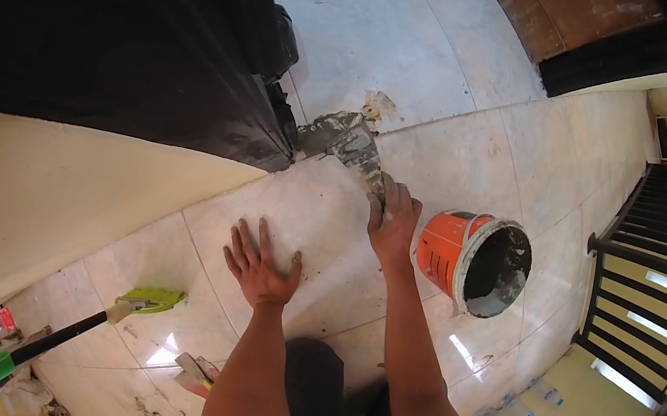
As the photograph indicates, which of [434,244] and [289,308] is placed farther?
[289,308]

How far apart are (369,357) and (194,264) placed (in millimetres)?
477

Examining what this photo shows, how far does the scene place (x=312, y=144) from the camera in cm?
48.2

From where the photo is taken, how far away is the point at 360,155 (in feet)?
1.418

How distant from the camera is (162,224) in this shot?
0.463 meters

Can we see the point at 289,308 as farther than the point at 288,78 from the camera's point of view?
Yes

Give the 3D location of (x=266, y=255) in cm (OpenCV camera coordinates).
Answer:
(-12.8, 9.3, 47.8)

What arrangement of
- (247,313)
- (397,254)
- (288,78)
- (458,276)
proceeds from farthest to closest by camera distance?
(247,313)
(288,78)
(397,254)
(458,276)

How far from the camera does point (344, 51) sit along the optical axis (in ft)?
1.506

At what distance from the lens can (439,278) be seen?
43.9cm

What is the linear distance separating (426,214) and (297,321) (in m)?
0.371

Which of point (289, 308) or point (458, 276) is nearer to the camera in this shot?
point (458, 276)

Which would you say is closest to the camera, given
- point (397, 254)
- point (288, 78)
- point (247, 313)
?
point (397, 254)

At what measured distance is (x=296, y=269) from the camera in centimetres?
48.9

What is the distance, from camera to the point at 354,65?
466 mm

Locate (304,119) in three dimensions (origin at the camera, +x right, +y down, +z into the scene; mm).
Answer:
(-56, -171, 473)

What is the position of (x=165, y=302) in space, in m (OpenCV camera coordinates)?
(-0.337, 0.192, 0.410)

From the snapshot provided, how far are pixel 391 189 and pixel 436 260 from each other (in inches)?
6.36

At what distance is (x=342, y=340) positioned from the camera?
55.1 cm

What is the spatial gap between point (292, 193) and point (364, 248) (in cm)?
18.4

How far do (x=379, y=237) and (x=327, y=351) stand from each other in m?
0.266

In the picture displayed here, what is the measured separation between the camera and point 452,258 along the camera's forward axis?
39.7cm

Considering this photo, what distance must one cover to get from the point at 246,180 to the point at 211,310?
1.003ft
